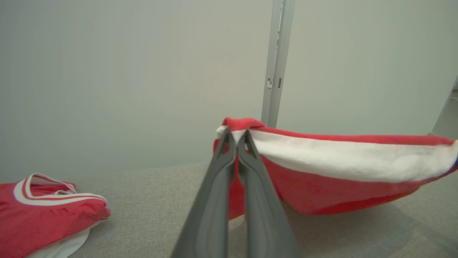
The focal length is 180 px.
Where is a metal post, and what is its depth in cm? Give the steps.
Position in the image: (277, 61)
Opposite edges: (266, 61), (286, 64)
Size in the image = √((286 − 266)² + (64 − 61)²) = 20 px
Real size ≈ 7.4 cm
Depth = focal length × real size ÷ size in the image = 180 × 7.4 ÷ 20 = 66.6 cm
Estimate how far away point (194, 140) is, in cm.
64.6
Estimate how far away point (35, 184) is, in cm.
23.3
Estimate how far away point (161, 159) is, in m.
0.646
